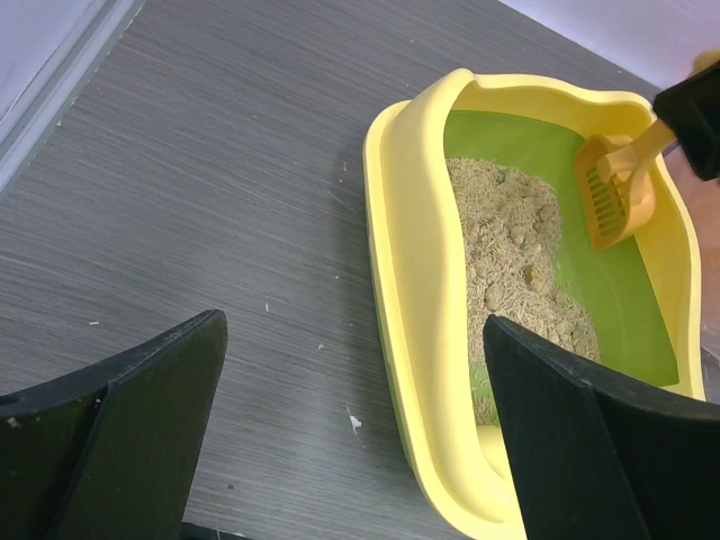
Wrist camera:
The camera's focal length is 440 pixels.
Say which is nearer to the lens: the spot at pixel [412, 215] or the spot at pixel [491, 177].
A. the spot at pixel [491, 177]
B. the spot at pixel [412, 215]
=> B. the spot at pixel [412, 215]
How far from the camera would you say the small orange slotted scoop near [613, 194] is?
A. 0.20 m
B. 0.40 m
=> B. 0.40 m
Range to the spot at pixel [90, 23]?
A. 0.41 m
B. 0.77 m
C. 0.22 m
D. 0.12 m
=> A. 0.41 m
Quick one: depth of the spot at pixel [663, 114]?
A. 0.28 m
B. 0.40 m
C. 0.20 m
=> A. 0.28 m
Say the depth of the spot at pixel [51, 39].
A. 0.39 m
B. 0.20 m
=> A. 0.39 m
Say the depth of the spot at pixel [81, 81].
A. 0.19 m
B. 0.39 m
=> B. 0.39 m
